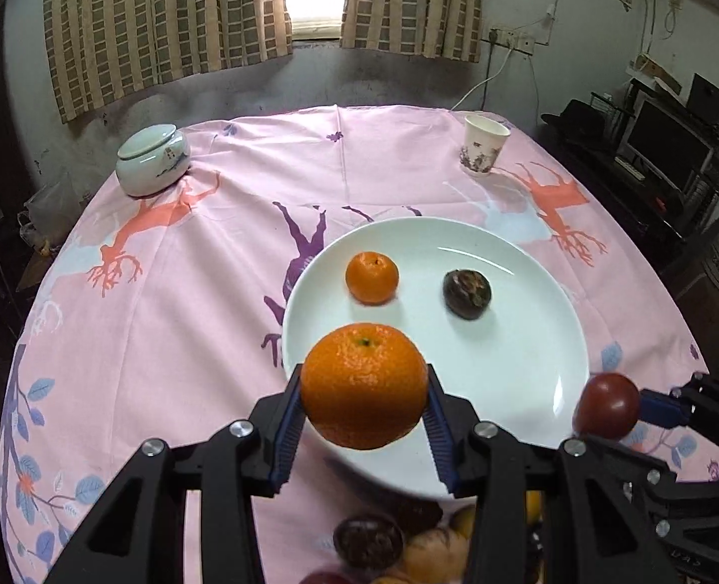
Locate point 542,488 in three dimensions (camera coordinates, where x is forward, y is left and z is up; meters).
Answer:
(0.060, -0.049, -0.053)

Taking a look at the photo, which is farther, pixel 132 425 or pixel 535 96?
pixel 535 96

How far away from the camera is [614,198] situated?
2.413 ft

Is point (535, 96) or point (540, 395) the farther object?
point (535, 96)

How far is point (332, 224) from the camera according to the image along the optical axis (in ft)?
1.101

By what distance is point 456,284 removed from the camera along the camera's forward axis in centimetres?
25.3

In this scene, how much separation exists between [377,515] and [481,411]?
0.110 meters

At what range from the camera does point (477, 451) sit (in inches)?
2.80

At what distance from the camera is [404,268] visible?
0.290m

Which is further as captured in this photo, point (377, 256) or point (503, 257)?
point (503, 257)

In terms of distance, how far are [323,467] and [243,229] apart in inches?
10.51

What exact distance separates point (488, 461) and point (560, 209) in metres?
0.439

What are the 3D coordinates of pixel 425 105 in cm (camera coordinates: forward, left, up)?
(99.5, -24.7, 70.7)

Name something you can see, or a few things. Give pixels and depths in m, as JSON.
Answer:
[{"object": "plate", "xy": [513, 375], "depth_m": 0.228}]

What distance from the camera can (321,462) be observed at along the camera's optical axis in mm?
187

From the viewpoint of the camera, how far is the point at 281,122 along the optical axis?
51.5 cm

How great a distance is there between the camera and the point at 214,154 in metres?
0.453

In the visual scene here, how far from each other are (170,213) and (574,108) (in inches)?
53.34
